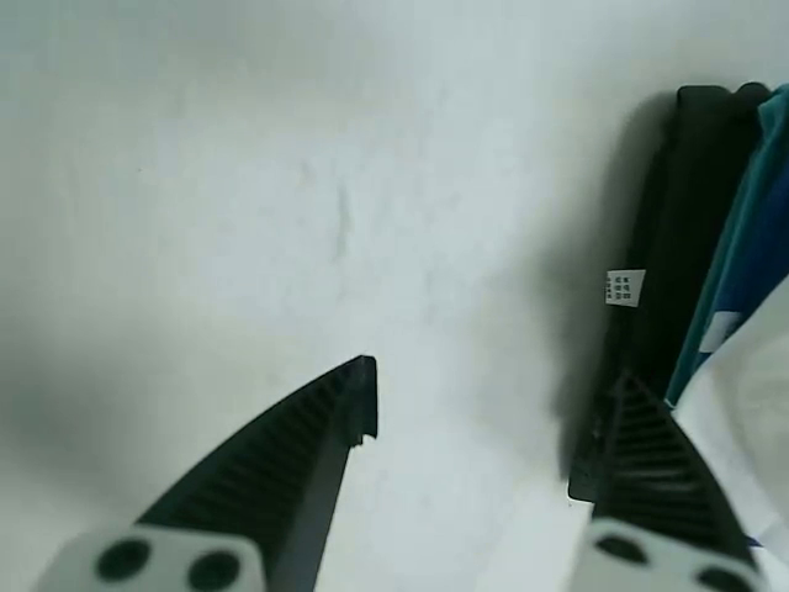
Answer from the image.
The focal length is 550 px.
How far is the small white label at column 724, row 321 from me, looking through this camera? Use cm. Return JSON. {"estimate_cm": 17.4}
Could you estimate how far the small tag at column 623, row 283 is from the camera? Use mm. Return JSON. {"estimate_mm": 215}
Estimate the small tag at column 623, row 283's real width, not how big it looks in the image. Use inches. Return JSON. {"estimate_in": 0.5}
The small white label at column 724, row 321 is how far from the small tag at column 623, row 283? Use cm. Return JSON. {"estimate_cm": 4.6}
